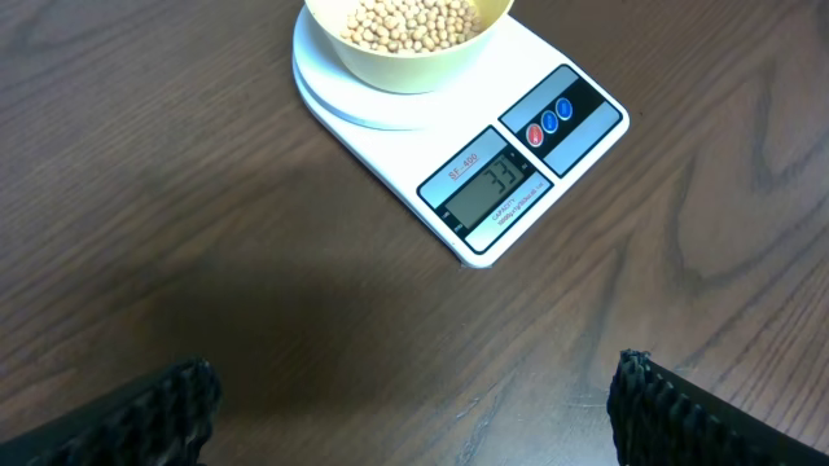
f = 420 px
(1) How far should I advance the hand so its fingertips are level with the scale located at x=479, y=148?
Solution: around 0.187 metres
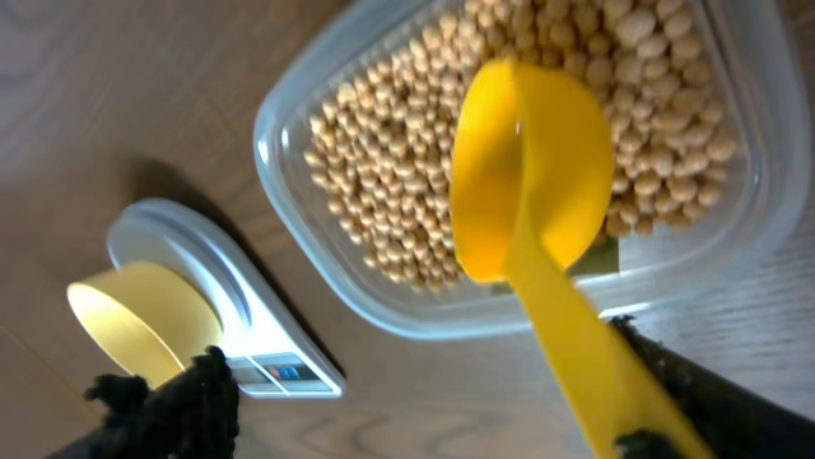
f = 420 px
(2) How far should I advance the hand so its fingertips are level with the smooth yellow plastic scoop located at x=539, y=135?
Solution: around 0.034 metres
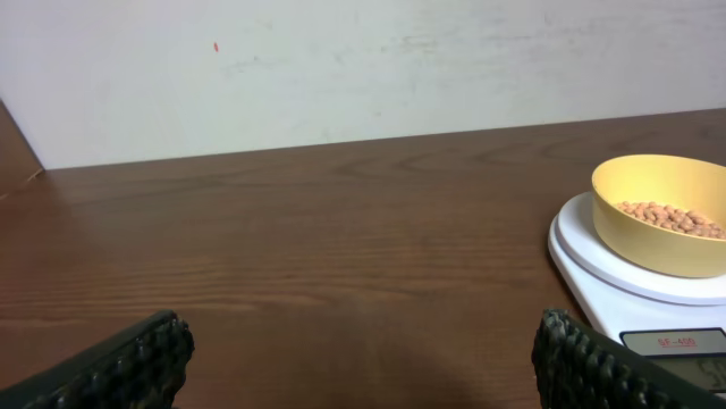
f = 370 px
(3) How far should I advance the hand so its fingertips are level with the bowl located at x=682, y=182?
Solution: around 0.213 metres
